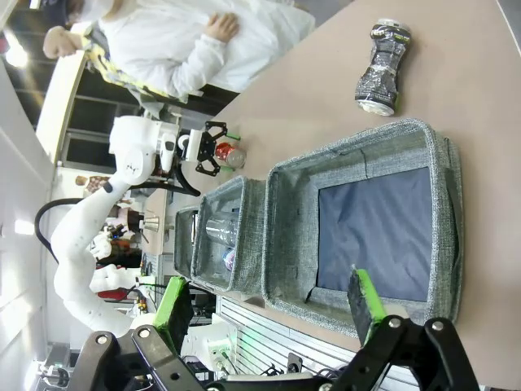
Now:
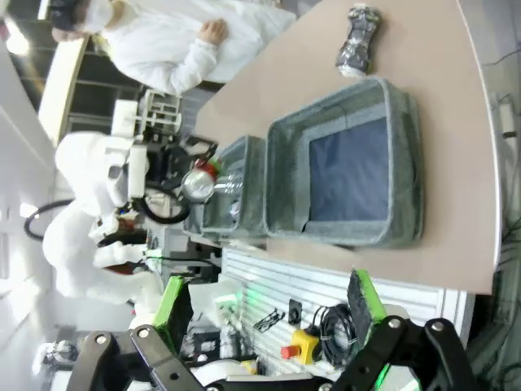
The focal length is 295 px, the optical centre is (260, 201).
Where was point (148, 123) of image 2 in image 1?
hidden
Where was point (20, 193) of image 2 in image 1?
[16, 209]
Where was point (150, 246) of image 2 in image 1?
[143, 271]
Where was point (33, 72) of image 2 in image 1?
[32, 85]
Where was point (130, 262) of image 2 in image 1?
[123, 288]
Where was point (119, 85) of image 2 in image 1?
[118, 102]
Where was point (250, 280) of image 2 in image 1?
[246, 325]
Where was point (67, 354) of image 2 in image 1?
[57, 379]
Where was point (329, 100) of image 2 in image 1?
[348, 145]
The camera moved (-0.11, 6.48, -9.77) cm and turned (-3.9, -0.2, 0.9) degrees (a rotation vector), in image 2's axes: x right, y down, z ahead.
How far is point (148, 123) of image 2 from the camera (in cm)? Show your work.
Match in image 1: hidden, so can't triangulate
Estimated depth ~ 486.7 cm
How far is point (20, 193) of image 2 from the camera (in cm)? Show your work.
Match in image 1: (16, 209)
Lens distortion: too large to triangulate
Estimated depth ~ 300.2 cm
